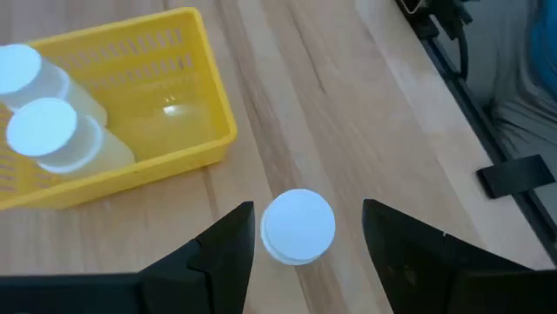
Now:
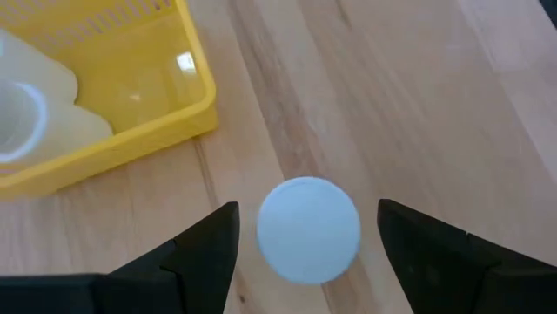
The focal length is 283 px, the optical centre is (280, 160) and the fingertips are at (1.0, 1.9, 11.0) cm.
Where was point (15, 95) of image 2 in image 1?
[85, 123]
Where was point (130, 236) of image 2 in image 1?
[141, 246]
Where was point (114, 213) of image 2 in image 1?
[129, 225]
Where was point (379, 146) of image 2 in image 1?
[346, 180]
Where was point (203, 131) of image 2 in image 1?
[212, 162]
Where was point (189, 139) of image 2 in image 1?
[199, 168]
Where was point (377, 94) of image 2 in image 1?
[344, 143]
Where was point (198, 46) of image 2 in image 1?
[224, 95]
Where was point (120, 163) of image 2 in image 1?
[138, 184]
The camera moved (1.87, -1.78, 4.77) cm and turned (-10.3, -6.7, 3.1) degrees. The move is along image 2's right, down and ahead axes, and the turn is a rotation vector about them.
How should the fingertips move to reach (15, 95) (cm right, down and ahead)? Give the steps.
Match in image 1: (85, 123)
Lens distortion: small
Corrected for the turn = (85, 123) rotated by (10.3, 6.7, -3.1) degrees = (122, 84)
Shift in x = 122 − 15 = 107 px
Pixels from centre = 122 − 280 = -158 px
Depth = (focal length × move right − pixels from centre × move ahead) ÷ shift = (283 × 1.87 − (-158) × 4.77) ÷ 107 = (529.21 − (-753.66)) ÷ 107 = 1282.87 ÷ 107 = 12.0 cm
Right of the camera ≈ -11.4 cm
Down from the camera ≈ -2.8 cm
Offset = (right, down, depth) − fingertips = (-11.4, -2.8, 12.0) − (1.0, 1.9, 11.0) = (-12.4, -4.7, 1.0) cm
Between the fingers? no
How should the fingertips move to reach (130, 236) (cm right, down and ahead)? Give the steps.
Match in image 1: (141, 246)
Lens distortion: small
Corrected for the turn = (141, 246) rotated by (10.3, 6.7, -3.1) degrees = (187, 196)
Shift in x = 187 − 130 = 57 px
Pixels from centre = 187 − 280 = -93 px
Depth = (focal length × move right − pixels from centre × move ahead) ÷ shift = (283 × 1.87 − (-93) × 4.77) ÷ 57 = (529.21 − (-443.61)) ÷ 57 = 972.82 ÷ 57 = 17.1 cm
Right of the camera ≈ -9.2 cm
Down from the camera ≈ 4.7 cm
Offset = (right, down, depth) − fingertips = (-9.2, 4.7, 17.1) − (1.0, 1.9, 11.0) = (-10.2, 2.8, 6.1) cm
Between the fingers? no
